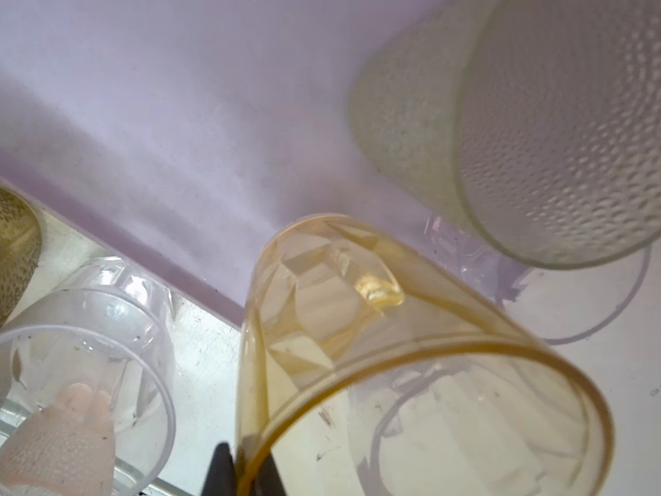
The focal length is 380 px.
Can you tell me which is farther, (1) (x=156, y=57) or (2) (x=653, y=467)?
(2) (x=653, y=467)

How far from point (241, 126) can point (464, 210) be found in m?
0.12

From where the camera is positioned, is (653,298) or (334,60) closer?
(334,60)

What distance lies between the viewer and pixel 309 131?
0.20m

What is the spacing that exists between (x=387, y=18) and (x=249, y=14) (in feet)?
0.22

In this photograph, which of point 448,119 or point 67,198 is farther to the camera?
point 67,198

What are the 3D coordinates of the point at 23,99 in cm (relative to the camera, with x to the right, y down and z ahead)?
(-14.9, -6.8, 15.7)

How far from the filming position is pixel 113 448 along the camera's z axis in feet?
0.54

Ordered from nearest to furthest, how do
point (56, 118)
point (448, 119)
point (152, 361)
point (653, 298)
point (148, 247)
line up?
point (448, 119) < point (152, 361) < point (56, 118) < point (148, 247) < point (653, 298)

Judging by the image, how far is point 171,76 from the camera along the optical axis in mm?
175

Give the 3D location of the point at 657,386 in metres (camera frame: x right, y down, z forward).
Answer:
(0.221, 0.091, 0.336)

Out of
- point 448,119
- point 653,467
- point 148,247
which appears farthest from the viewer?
point 653,467

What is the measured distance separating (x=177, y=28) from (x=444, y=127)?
0.449 feet

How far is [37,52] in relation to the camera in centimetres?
15.3

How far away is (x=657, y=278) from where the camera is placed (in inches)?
11.93

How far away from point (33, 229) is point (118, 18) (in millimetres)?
104

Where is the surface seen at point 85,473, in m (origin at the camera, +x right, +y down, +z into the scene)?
(-0.110, 0.096, 0.153)

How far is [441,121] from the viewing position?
0.11 meters

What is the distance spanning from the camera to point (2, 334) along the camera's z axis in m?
0.11

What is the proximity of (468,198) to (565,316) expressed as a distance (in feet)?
0.72

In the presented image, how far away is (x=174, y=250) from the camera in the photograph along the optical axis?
202mm

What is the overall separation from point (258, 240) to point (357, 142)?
2.84 inches

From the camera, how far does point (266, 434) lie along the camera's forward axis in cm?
7.7
